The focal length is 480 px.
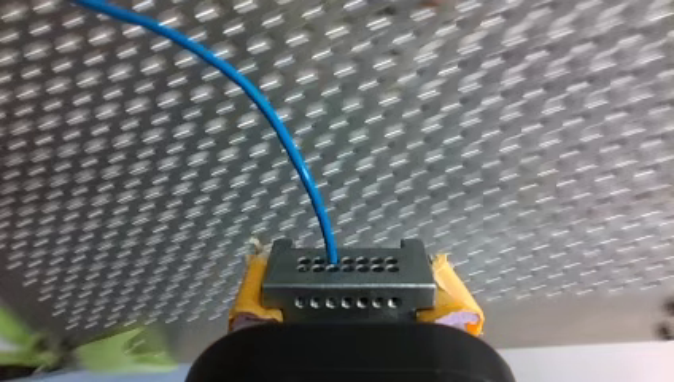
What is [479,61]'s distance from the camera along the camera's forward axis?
0.23m

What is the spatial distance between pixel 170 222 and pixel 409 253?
247 millimetres

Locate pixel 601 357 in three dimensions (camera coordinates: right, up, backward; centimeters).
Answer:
(20.9, -12.2, -38.3)

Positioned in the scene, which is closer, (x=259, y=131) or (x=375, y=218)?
(x=259, y=131)

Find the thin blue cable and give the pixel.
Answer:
[263,102]

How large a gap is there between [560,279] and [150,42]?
11.53 inches

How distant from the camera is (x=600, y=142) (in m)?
0.26

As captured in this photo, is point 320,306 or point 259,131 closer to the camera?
point 320,306

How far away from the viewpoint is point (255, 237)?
33.2 cm

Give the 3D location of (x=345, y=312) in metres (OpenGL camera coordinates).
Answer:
(0.002, -0.025, -0.113)

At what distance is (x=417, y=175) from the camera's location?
0.28 m

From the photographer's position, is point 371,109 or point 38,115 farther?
point 38,115

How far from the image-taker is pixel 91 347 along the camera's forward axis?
0.44 meters

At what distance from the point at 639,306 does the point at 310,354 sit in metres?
0.34

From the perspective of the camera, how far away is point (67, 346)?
0.45 meters

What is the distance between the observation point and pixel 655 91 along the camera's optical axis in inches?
9.21

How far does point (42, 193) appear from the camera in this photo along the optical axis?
12.79 inches

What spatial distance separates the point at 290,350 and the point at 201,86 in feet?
0.69
